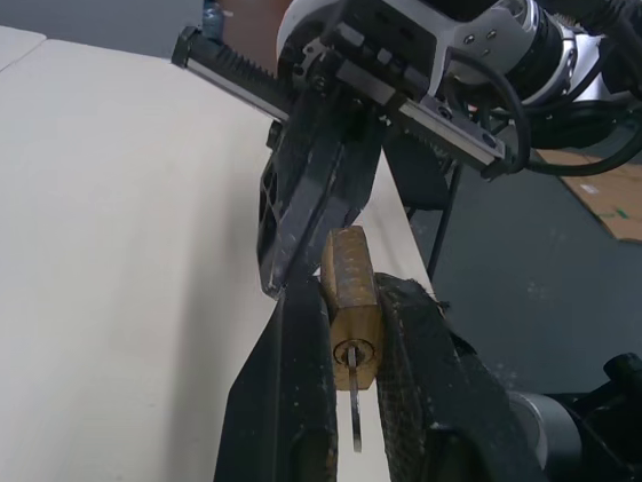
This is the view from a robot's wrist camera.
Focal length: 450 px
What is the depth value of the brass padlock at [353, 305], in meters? 0.08 meters
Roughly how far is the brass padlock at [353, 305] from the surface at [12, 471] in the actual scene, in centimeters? 18 centimeters
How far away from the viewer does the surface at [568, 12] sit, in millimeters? 154 millimeters
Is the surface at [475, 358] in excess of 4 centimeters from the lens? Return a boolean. True
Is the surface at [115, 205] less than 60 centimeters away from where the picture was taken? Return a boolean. True
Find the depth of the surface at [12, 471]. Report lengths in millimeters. 173 millimeters
